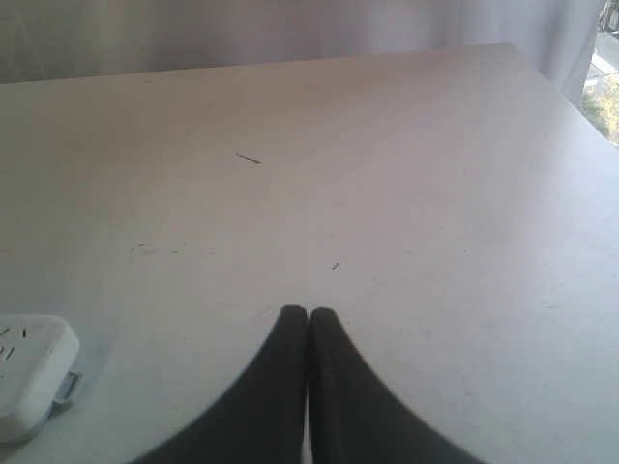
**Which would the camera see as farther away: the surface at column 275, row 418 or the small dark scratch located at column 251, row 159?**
The small dark scratch located at column 251, row 159.

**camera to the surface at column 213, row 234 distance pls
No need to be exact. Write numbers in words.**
Three hundred seventy-seven millimetres.

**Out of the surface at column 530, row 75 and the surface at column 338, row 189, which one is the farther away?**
The surface at column 530, row 75.

